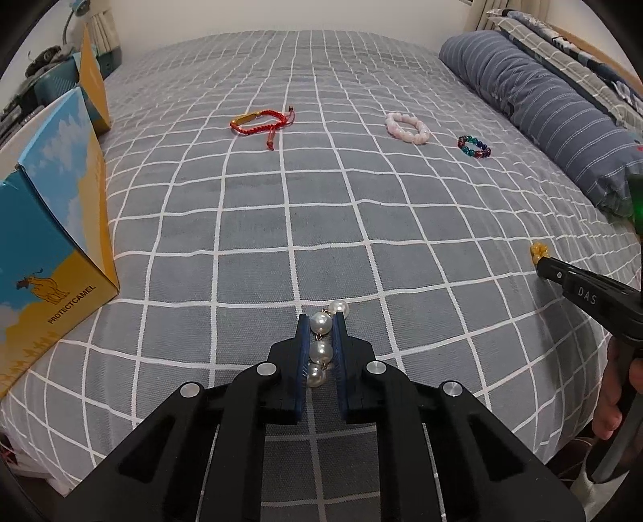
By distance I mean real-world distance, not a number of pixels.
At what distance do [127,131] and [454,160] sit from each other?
1.535 ft

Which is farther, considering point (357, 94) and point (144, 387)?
point (357, 94)

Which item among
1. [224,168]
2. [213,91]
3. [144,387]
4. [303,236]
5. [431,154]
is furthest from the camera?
[213,91]

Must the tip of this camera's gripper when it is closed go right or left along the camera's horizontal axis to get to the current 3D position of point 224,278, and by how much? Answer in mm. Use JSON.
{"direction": "left", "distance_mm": 57}

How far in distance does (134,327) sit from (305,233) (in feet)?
0.423

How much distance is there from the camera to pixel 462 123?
34.3cm

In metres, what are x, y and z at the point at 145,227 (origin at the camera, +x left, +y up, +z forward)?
(0.135, 0.028, 0.155)

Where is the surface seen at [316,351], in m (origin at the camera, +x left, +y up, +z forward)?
(0.002, -0.043, 0.116)

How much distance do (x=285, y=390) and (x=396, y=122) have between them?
0.310 meters

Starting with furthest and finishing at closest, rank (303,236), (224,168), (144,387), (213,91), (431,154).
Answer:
(213,91) → (431,154) → (224,168) → (303,236) → (144,387)

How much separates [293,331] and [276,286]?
0.029 meters

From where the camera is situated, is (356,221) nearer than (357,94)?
Yes

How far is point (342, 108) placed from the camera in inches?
11.69

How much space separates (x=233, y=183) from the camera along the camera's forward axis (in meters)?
0.183

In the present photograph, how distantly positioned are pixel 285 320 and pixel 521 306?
0.586ft

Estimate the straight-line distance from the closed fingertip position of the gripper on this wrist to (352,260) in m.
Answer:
0.048

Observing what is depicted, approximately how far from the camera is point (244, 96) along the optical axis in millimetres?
315

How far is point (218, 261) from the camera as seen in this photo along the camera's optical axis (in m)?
0.148

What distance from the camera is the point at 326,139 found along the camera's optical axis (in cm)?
22.9

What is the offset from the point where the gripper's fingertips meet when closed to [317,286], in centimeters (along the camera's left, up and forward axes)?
(0.1, 2.2, 1.4)

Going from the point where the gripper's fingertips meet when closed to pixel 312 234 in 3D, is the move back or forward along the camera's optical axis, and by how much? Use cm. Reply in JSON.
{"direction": "forward", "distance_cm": 3.3}

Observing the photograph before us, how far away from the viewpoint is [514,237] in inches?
7.39

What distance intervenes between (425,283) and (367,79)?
526 millimetres

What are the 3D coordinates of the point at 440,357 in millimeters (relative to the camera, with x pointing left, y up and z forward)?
(-68, -53, 120)

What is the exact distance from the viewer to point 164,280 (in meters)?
0.136

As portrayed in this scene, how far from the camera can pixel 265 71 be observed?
1.412 ft

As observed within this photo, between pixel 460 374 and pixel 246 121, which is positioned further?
pixel 246 121
